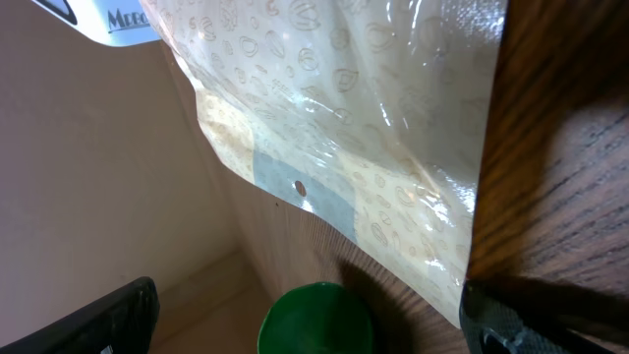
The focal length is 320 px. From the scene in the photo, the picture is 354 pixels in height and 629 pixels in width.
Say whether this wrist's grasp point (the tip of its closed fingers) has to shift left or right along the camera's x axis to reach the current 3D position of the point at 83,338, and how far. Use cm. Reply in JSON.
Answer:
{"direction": "left", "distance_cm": 4.6}

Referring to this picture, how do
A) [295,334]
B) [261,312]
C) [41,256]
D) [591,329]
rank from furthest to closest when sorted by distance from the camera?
[261,312] > [41,256] > [295,334] > [591,329]

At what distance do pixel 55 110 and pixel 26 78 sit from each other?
1.84 inches

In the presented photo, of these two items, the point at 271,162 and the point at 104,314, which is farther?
the point at 271,162

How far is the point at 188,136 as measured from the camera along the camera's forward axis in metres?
0.513

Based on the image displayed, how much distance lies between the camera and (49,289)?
0.582 meters

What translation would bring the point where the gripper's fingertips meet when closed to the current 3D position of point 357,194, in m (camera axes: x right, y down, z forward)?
(0.016, -0.029, 0.014)

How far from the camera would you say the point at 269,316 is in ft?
0.600

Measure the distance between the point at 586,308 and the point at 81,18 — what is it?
26.9 centimetres

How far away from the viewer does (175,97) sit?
0.449 metres

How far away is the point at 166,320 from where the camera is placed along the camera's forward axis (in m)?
0.808

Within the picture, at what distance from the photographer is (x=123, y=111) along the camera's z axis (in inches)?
16.50

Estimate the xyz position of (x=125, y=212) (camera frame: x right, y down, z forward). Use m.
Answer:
(-0.326, 0.064, 0.554)

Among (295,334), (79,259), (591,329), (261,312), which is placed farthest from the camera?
(261,312)

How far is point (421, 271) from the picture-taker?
10.0cm

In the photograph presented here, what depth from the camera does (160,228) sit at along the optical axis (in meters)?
0.644

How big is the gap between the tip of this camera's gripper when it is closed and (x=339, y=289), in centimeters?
10.2

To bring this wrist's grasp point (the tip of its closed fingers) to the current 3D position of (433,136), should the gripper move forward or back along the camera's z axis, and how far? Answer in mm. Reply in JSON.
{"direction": "back", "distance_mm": 22}

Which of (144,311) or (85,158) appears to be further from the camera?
(85,158)

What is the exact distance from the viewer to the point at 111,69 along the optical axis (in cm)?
37.3

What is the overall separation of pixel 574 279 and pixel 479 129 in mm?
37

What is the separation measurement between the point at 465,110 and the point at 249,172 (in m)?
0.121

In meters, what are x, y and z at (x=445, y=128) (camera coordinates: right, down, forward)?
(0.029, -0.011, 0.070)

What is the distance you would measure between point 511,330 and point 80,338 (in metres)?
0.094

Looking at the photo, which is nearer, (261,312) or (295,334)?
(295,334)

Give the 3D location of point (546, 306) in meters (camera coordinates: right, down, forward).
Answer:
(0.056, 0.031, 0.075)

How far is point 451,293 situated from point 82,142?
47.6cm
